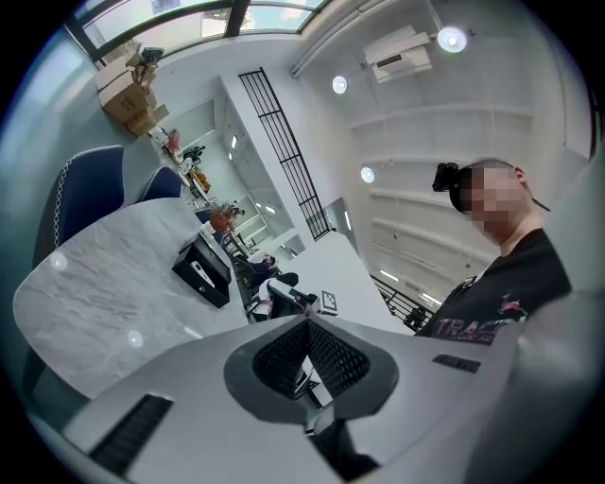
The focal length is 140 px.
**Question:** Please tell me the depth of point [224, 138] as seen from the camera.
**Answer:** 4.3 m

**Question:** point [349, 255] further than 8 m from cam
**Answer:** No

**Question:** the depth at point [273, 125]?
**Answer:** 3.3 m

**Question:** what is distance of point [436, 228] to the camera
**Answer:** 3.8 m

**Question:** What's the camera's distance to point [382, 190]?
**Answer:** 4.8 m

**Question:** What's the depth of point [361, 245] in this frame?
**Answer:** 6.5 m

**Question:** How far is point [414, 241] from where the picture was taken?
**Answer:** 4.8 m

